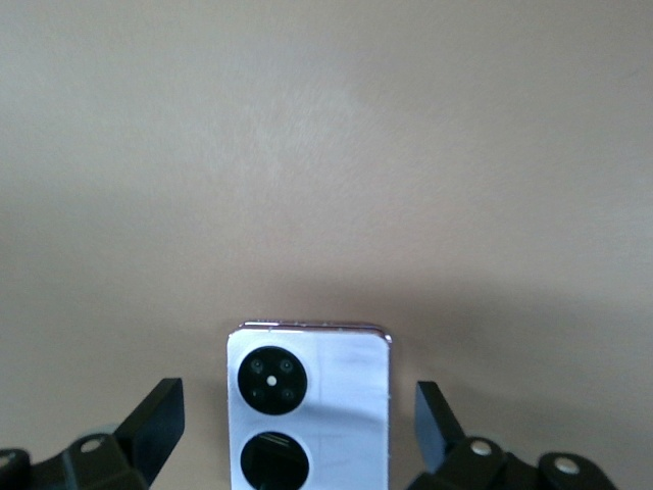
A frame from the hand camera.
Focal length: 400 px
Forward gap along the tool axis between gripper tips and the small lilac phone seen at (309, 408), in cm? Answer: 1.0 centimeters.
